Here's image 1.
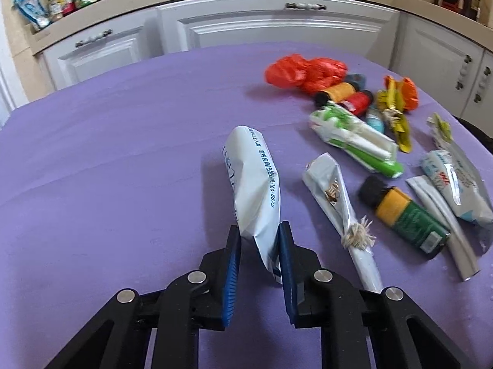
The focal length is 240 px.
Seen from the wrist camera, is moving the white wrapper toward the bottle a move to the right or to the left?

right

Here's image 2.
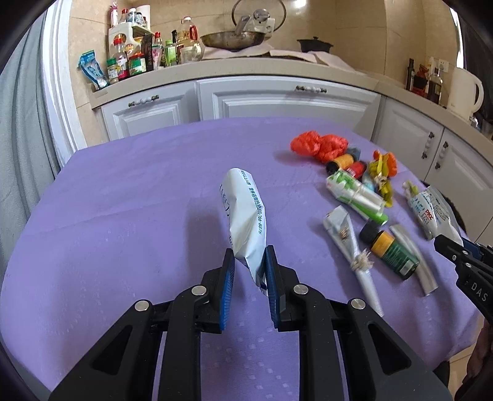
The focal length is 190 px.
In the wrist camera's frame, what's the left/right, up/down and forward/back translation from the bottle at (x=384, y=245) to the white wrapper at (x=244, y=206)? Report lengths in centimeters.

12.9 left, 3.6 up, 0.9 back

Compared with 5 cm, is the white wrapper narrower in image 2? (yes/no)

Yes.

